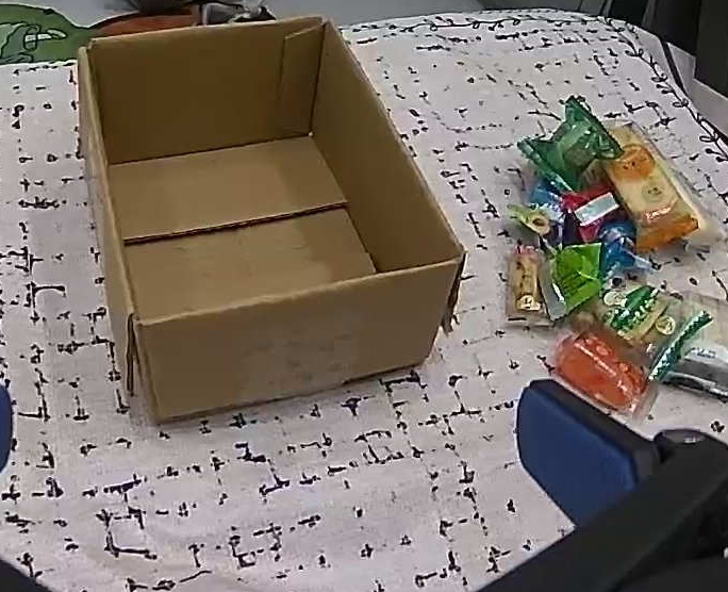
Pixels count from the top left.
Say whether pixel [243, 547] is located less than 150 millimetres from the camera that shot this.
Answer:
No
Estimate the camera's range to pixel [608, 307].
Answer:
I'd estimate 473 millimetres.
Work out how far pixel [368, 425] is from the camera's viewpoint.
Answer:
Maybe 416 millimetres.
How far do you reckon pixel [368, 425] is from pixel [608, 307]?
Answer:
Estimated: 169 millimetres.
Pixel [701, 203] — depth?
Answer:
Approximately 521 millimetres.
Pixel [634, 343] — depth?
Answer:
It's roughly 456 millimetres from the lens.
So how far away from us is pixel [540, 322] in this picture?
Answer:
It's about 468 millimetres away.
